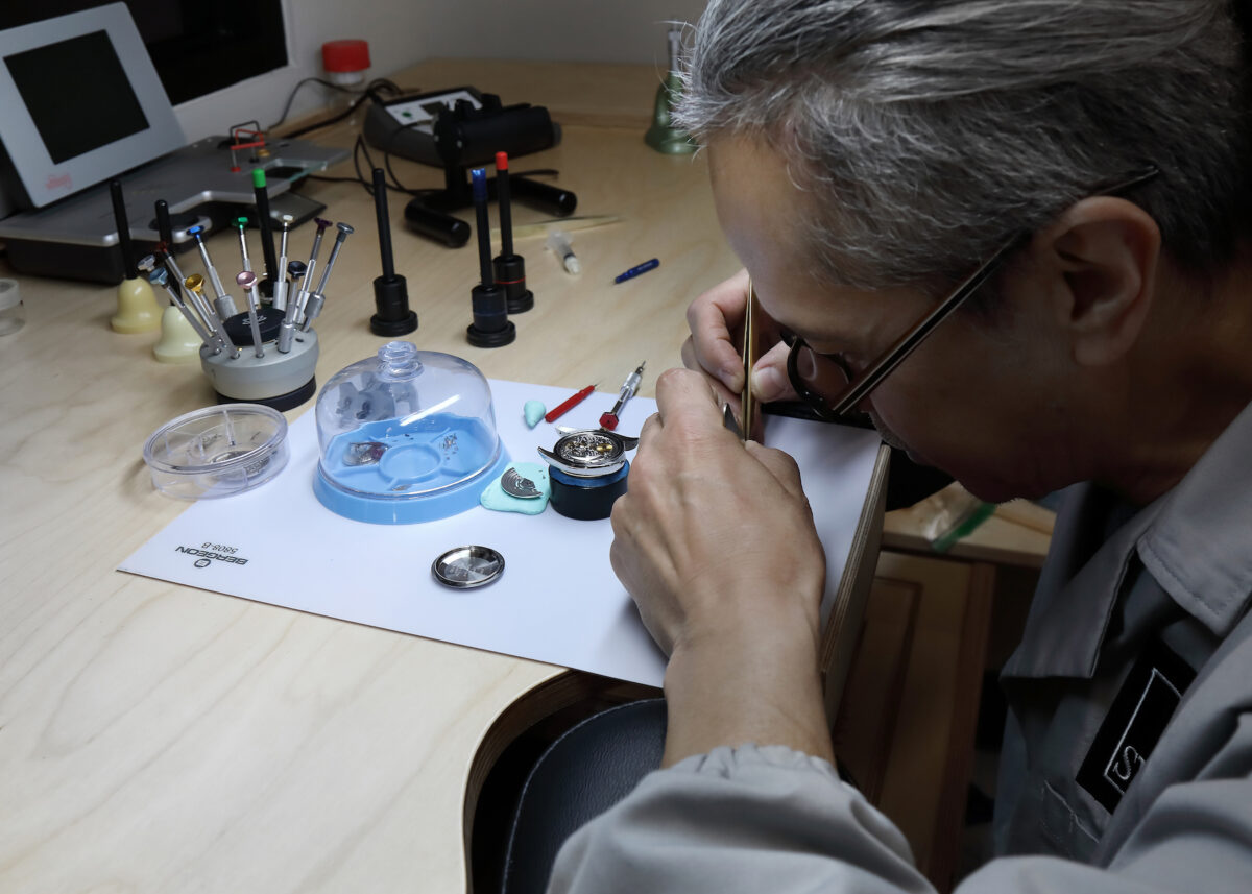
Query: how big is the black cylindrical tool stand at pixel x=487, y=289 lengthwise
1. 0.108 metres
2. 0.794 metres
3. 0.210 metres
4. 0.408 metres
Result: 1.
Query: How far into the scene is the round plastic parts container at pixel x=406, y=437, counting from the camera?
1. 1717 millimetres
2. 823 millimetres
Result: 2.
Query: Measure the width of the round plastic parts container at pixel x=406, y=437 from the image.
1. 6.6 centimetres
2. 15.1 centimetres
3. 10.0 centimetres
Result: 3.
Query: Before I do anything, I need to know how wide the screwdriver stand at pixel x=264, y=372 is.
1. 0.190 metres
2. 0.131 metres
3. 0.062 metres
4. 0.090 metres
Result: 3.
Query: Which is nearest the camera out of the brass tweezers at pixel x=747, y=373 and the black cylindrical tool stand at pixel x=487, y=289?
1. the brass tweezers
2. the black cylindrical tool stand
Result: 1.
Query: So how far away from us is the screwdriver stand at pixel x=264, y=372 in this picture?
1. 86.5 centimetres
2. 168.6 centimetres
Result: 1.
